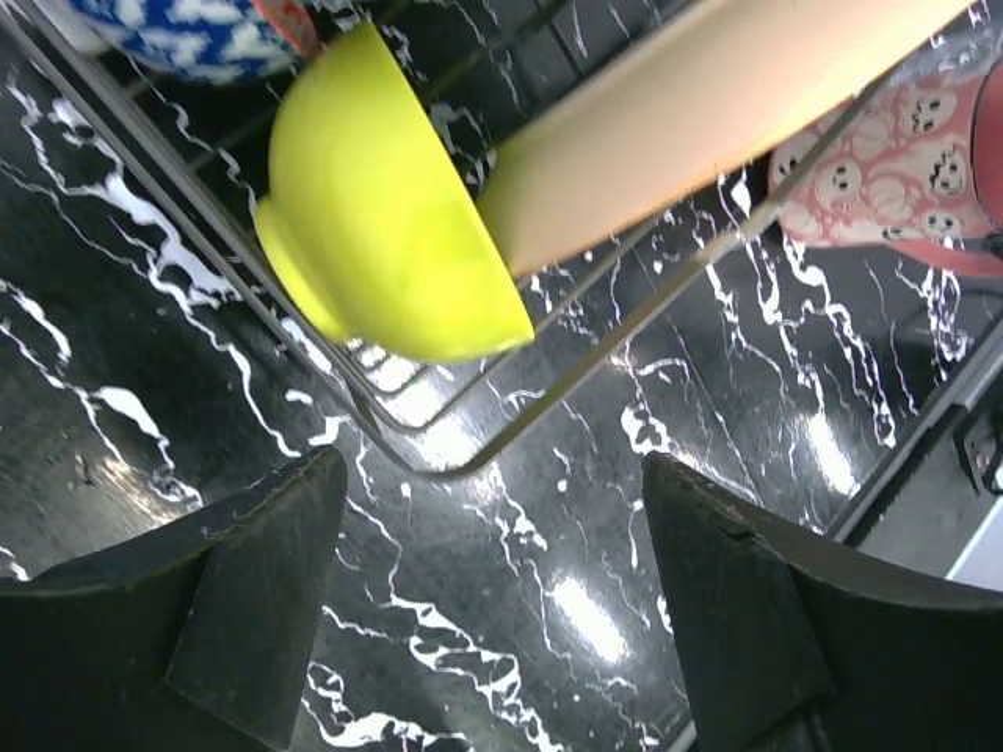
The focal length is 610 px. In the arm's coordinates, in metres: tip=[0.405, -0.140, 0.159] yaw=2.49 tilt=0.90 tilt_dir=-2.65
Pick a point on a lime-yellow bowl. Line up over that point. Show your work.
Lime-yellow bowl: at (378, 243)
Where the gripper would land: (350, 401)
Gap right in the image ≈ -0.021 m (measured parallel to the ground, though from here the point appears right of the landing spot)
Gap up in the image ≈ 0.053 m
Image right, in the arm's axes = (cos(yaw), sin(yaw)) = (cos(2.49), sin(2.49)) = (-0.795, 0.606)
Image up, in the arm's axes = (-sin(yaw), cos(yaw)) = (-0.606, -0.795)
Move = gap right × image right + gap up × image up = -0.021 × (-0.795, 0.606) + 0.053 × (-0.606, -0.795) = (-0.015, -0.055) m
New position = tip + move = (0.405, -0.140) + (-0.015, -0.055) = (0.390, -0.195) m
Length of the move = √((-0.015)² + (-0.055)²) = 0.057 m
Lined up before the move (within 0.02 m)? 0.057 ≥ 0.02, so no
